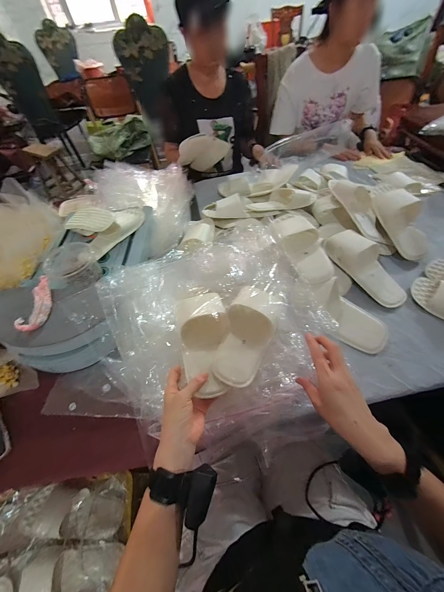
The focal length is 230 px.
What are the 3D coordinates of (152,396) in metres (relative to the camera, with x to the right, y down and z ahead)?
(-0.137, 0.199, 0.452)

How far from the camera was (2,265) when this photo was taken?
1.940ft

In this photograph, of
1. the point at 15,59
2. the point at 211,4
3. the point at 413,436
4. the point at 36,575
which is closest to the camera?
the point at 36,575

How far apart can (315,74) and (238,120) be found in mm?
325

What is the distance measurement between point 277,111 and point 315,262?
843 mm

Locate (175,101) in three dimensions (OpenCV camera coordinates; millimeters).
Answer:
(-191, -793, 934)

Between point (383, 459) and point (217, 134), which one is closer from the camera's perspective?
point (383, 459)

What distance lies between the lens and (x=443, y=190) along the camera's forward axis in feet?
2.509

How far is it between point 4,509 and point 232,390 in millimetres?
654

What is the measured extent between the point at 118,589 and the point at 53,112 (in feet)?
9.094

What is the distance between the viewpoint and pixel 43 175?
1.885 m

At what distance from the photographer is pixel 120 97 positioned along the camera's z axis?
5.721ft

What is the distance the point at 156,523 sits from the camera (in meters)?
0.306

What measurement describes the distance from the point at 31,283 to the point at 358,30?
1.305 m

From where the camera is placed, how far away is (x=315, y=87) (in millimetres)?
911

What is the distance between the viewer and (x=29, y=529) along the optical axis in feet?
1.701

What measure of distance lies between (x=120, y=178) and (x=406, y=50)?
86.76 inches

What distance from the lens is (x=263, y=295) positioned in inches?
18.31

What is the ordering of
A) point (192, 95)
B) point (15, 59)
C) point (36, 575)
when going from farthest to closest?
point (15, 59)
point (192, 95)
point (36, 575)

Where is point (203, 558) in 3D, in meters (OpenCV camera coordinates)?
(-0.032, 0.462, 0.402)

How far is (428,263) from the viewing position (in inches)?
23.24

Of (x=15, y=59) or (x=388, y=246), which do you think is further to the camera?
(x=15, y=59)

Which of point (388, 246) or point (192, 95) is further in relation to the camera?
point (192, 95)
